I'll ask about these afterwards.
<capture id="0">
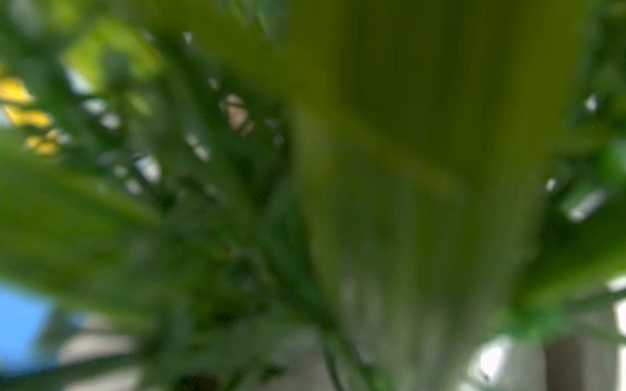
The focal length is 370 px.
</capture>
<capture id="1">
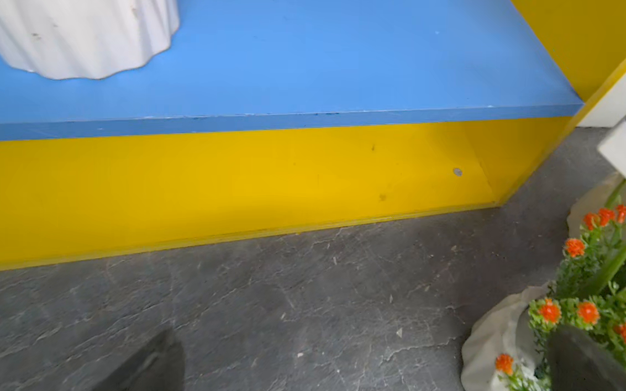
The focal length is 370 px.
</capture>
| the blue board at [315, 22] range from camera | 25 cm |
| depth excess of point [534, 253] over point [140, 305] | 5 cm |
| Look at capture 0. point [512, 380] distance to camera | 9 cm |
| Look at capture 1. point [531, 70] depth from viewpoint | 25 cm |
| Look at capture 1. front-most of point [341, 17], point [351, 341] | point [341, 17] |
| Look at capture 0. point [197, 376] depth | 10 cm |
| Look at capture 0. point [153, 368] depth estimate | 9 cm |
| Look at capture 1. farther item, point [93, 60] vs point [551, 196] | point [551, 196] |
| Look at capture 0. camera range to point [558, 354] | 8 cm |
